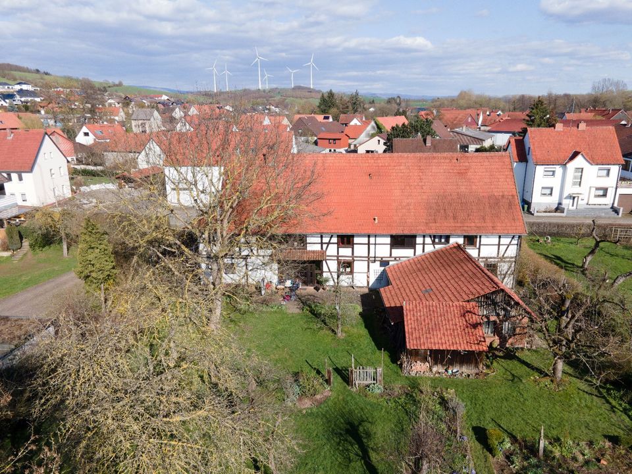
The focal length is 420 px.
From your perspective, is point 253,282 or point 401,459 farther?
point 253,282

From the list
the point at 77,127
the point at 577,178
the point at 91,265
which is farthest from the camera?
the point at 77,127

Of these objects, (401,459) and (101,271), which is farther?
(101,271)

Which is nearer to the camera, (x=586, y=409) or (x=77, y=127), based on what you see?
(x=586, y=409)

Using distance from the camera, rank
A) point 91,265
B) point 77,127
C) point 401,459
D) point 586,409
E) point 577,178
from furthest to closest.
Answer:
point 77,127
point 577,178
point 91,265
point 586,409
point 401,459

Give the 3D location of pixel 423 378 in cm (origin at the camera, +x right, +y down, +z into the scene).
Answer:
(411, 542, 1598)

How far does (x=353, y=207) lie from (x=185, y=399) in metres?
15.7

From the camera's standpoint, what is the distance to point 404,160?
24.0m

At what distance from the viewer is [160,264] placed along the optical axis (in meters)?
17.8

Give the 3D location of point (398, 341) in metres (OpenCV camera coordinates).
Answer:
(3.49, 4.41, 17.69)

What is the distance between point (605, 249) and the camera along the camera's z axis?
2812 cm

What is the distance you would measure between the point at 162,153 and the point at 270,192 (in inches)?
269

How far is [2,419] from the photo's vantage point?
461 inches

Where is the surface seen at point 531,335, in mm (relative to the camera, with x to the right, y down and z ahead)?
(8947, 4084, 17359)

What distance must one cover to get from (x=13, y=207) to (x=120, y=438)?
115 ft

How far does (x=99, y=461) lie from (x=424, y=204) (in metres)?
18.6

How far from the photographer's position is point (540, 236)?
3125cm

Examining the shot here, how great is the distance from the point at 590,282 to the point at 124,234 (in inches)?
950

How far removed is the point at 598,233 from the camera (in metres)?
31.3

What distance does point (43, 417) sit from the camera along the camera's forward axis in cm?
987

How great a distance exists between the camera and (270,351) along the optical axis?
17.7m

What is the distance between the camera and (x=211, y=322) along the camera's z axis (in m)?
12.1

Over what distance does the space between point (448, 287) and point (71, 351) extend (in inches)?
565
